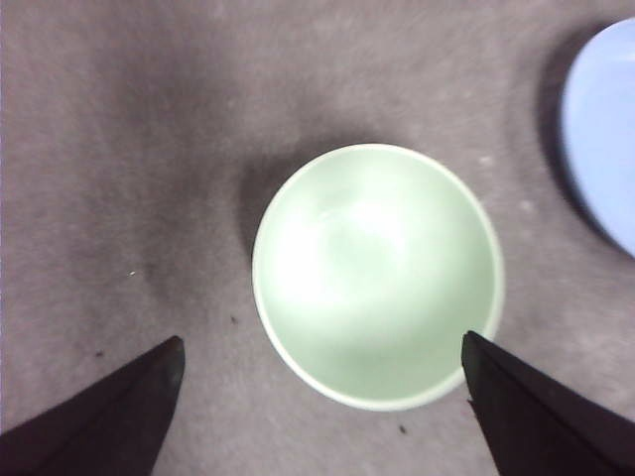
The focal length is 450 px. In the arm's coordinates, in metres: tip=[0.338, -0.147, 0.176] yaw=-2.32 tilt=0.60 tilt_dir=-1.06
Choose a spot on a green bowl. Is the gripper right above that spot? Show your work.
Green bowl: at (378, 260)
Where the gripper would land: (286, 341)
Error right in the picture ~ 0.063 m
Error up in the picture ~ 0.049 m
Picture right, in the arm's axes = (cos(yaw), sin(yaw)) = (cos(-2.32), sin(-2.32)) = (-0.681, -0.732)
Picture up, in the arm's axes = (-sin(yaw), cos(yaw)) = (0.732, -0.681)
Move = error right * picture right + error up * picture up = 0.063 * (-0.681, -0.732) + 0.049 * (0.732, -0.681) = (-0.007, -0.079) m
Target = tip + move = (0.338, -0.147) + (-0.007, -0.079) = (0.331, -0.226) m
Length of the move = sqrt((-0.007)**2 + (-0.079)**2) = 0.079 m
Lined up (within 0.02 m)? 0.079 >= 0.02, so no
